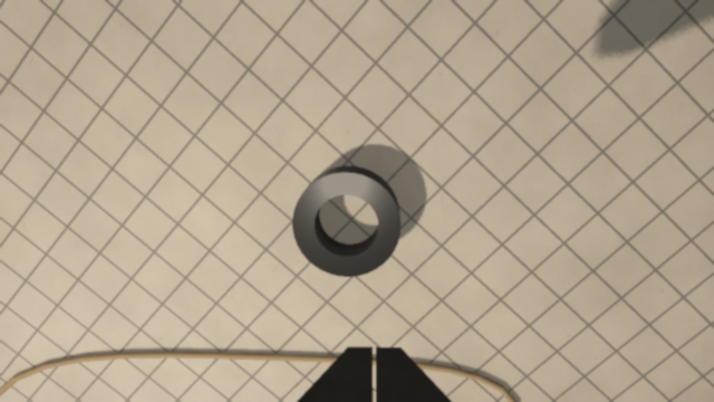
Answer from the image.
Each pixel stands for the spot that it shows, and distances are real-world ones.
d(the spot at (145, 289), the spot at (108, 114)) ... 100 mm
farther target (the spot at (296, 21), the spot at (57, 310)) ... The spot at (57, 310)
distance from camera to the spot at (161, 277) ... 269 mm
